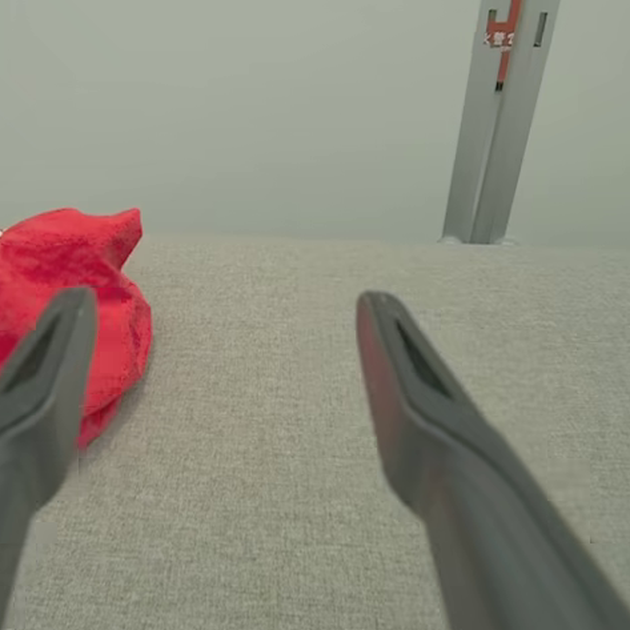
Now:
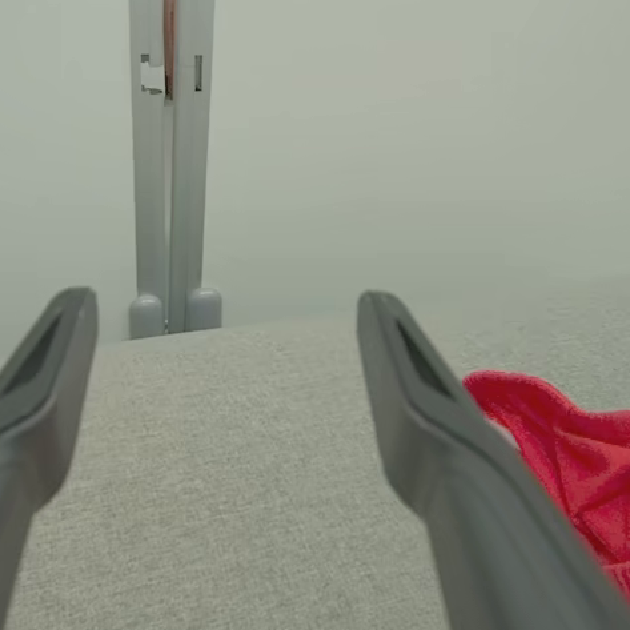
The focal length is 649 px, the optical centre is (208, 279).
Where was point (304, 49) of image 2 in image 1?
out of view
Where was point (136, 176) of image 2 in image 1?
[461, 127]
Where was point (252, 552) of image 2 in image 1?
[602, 371]
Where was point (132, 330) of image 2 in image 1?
hidden
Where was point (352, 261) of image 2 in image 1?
out of view
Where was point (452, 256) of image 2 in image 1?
out of view
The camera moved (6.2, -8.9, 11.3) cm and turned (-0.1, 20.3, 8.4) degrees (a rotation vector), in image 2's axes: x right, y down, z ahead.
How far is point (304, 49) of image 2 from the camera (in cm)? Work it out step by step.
Match in image 1: out of view, so can't triangulate
Depth by eye ≈ 65.8 cm
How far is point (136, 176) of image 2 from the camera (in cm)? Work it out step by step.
Match in image 1: (461, 127)
Lens distortion: small
Corrected for the turn = (461, 127) rotated by (0.1, -20.3, -8.4) degrees = (197, 119)
Parallax in x = 197 - 136 = 61 px
Pixels from centre = 197 - 208 = -11 px
Depth = (focal length × move right - pixels from centre × move ahead) / parallax = (649 × 6.2 - (-11) × 11.3) / 61 = (4023.8 - (-124.3)) / 61 = 4148.1 / 61 = 68.0 cm
